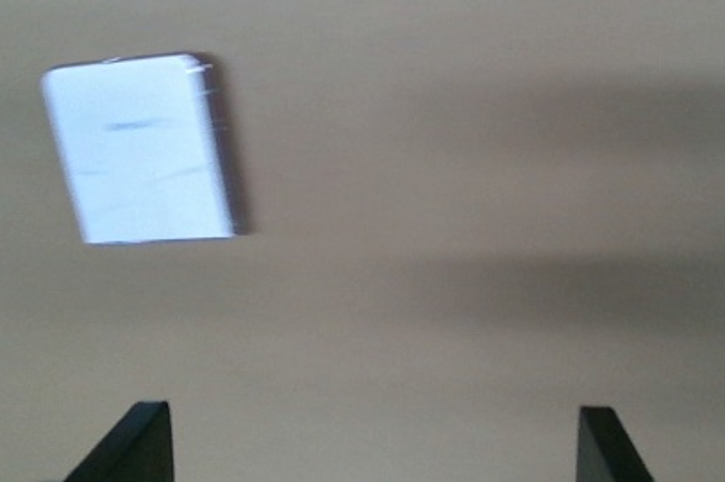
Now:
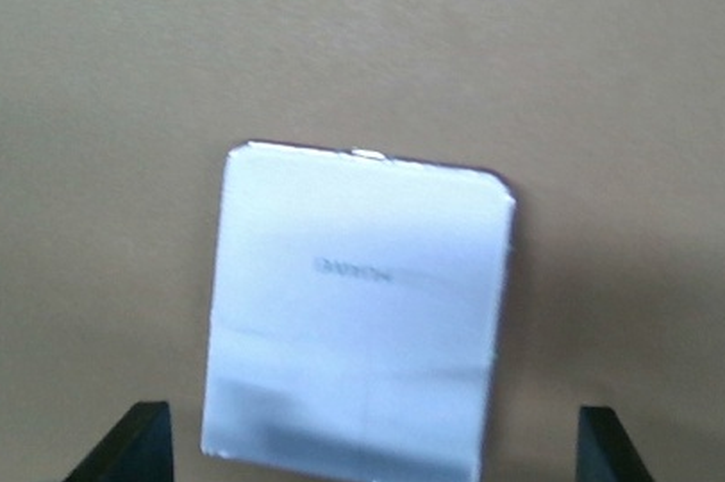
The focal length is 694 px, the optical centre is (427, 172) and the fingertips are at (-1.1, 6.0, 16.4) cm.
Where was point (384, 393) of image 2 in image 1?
[163, 188]
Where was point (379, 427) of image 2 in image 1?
[167, 208]
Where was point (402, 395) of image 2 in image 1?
[173, 187]
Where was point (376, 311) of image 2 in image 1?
[144, 145]
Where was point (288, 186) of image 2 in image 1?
[80, 87]
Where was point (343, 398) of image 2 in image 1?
[145, 196]
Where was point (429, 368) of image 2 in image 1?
[181, 169]
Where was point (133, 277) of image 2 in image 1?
[29, 161]
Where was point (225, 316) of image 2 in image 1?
[74, 168]
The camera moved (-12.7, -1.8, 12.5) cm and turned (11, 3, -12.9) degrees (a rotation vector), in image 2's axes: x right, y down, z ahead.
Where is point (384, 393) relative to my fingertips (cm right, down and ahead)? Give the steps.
Match in image 1: (163, 188)
Lens distortion: small
Without the rotation = (163, 188) rotated by (-11, -3, 12.9) degrees = (104, 258)
Disparity in x = 104 − 384 = -280 px
Pixels from centre = 104 − 427 = -323 px
Depth = (focal length × move right − pixels from centre × move ahead) / disparity = (694 × (-12.7) − (-323) × 12.5) / (-280) = (-8813.8 − (-4037.5)) / (-280) = -4776.3 / (-280) = 17.1 cm
Right of the camera = (x − centre x) × depth / focal length = (384 − 427) × 17.1 / 694 = -1.1 cm
Down from the camera = (y − centre y) × depth / focal length = (393 − 172) × 17.1 / 694 = 5.4 cm
From the fingertips = (right, down, depth) − fingertips = (-1.1, 5.4, 17.1) − (-1.1, 6.0, 16.4) = (0.0, -0.6, 0.7) cm
Between the fingers? maybe
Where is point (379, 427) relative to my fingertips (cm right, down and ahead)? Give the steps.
Match in image 1: (167, 208)
Lens distortion: small
Without the rotation = (167, 208) rotated by (-11, -3, 12.9) degrees = (102, 279)
Disparity in x = 102 − 379 = -277 px
Pixels from centre = 102 − 427 = -325 px
Depth = (focal length × move right − pixels from centre × move ahead) / disparity = (694 × (-12.7) − (-325) × 12.5) / (-277) = (-8813.8 − (-4062.5)) / (-277) = -4751.3 / (-277) = 17.2 cm
Right of the camera = (x − centre x) × depth / focal length = (379 − 427) × 17.2 / 694 = -1.2 cm
Down from the camera = (y − centre y) × depth / focal length = (427 − 172) × 17.2 / 694 = 6.3 cm
From the fingertips = (right, down, depth) − fingertips = (-1.2, 6.3, 17.2) − (-1.1, 6.0, 16.4) = (-0.1, 0.3, 0.8) cm
Between the fingers? maybe
